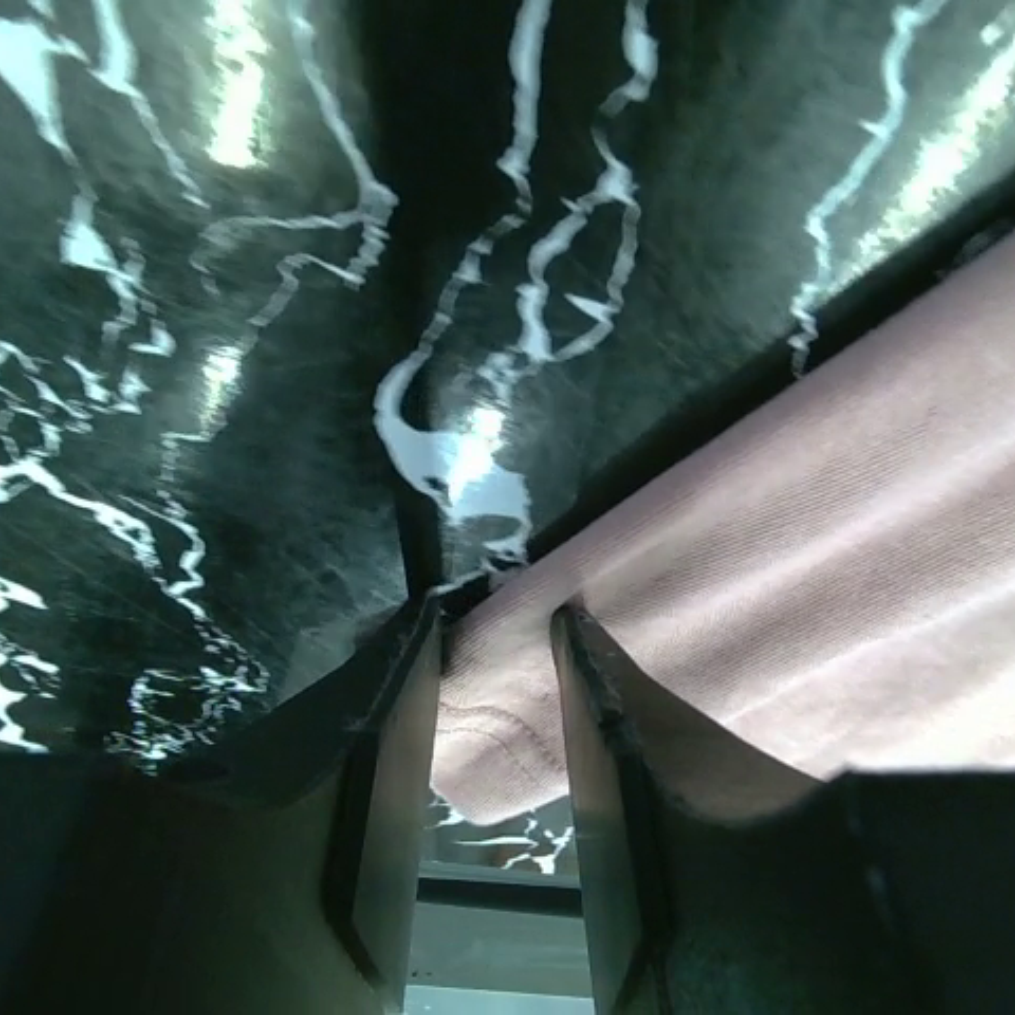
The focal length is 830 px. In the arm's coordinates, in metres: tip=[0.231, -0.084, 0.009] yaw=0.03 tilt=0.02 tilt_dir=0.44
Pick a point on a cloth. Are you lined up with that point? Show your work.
Cloth: at (916, 569)
Going straight down, the gripper lands at: (498, 622)
Error right in the image ≈ 0.065 m
Error up in the image ≈ 0.026 m
Image right, in the arm's axes = (cos(yaw), sin(yaw)) = (cos(0.03), sin(0.03)) = (1.000, 0.030)
Image up, in the arm's axes = (-sin(yaw), cos(yaw)) = (-0.030, 1.000)
Move = error right × image right + error up × image up = 0.065 × (1.000, 0.030) + 0.026 × (-0.030, 1.000) = (0.064, 0.028) m
New position = tip + move = (0.231, -0.084) + (0.064, 0.028) = (0.295, -0.056) m
Distance to move = √(0.064² + 0.028²) = 0.070 m
Lined up (within 0.02 m)? 0.070 ≥ 0.02, so no
